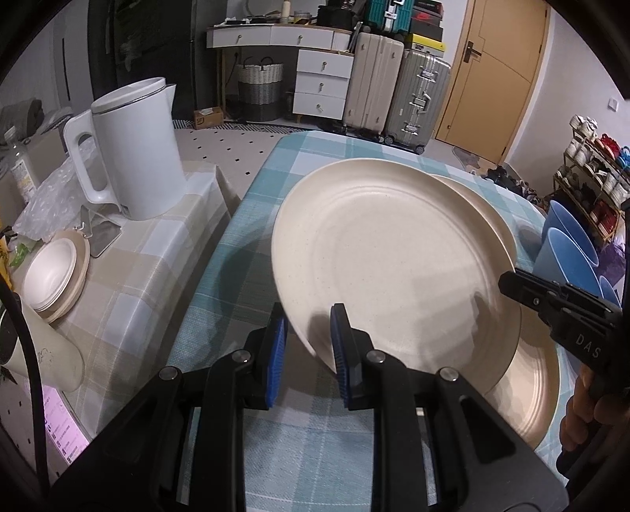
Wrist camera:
Prompt: Could you estimate how far the spot at pixel column 315, row 106 is from the camera, in cm? A rough figure will do. Return JSON.
Response: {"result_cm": 167}

Prompt: Does the spot at pixel column 188, row 312 lie beyond 8 cm of the camera? Return JSON.
Response: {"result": true}

Prompt: Is the spot at pixel column 262, row 188 nearer to the point the photo was taken from than the spot at pixel column 350, row 312? Return JSON.
Response: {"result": false}

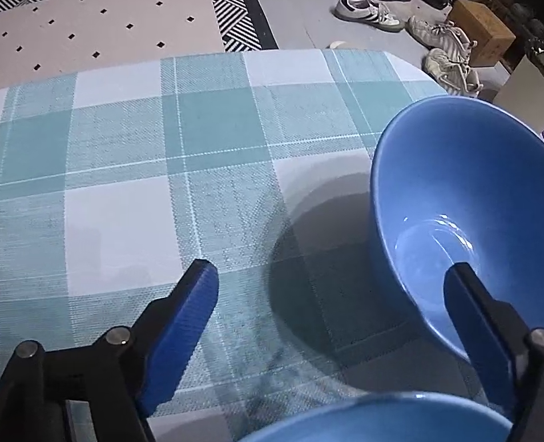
Prompt: Could you estimate how far the spot at pixel column 393, row 373 is from the camera, in cm? A rough figure will do. Return JSON.
Response: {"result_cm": 21}

Prompt: Does the spot at pixel column 71, row 9 lie beyond 300 cm of the camera? Return JSON.
Response: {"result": false}

Prompt: Is the spot at pixel column 517, row 353 nearer to the point the photo was taken from than the spot at pixel column 48, row 104? Return JSON.
Response: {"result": true}

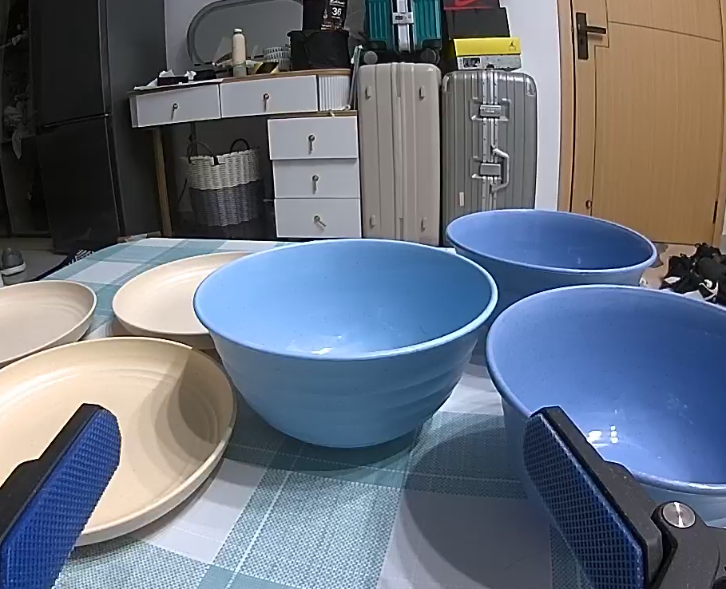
Prompt: Could you estimate how far the spot at pixel column 279, row 196 is from the camera, in cm? A rough figure will do. Return JSON.
Response: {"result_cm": 211}

Prompt: Does the spot at pixel column 97, row 235 lie beyond 100 cm of the camera? Return JSON.
Response: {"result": true}

Prompt: Is the spot at pixel column 198, row 414 nearer to the point the photo was taken from than the spot at pixel column 623, row 125? Return JSON.
Response: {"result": true}

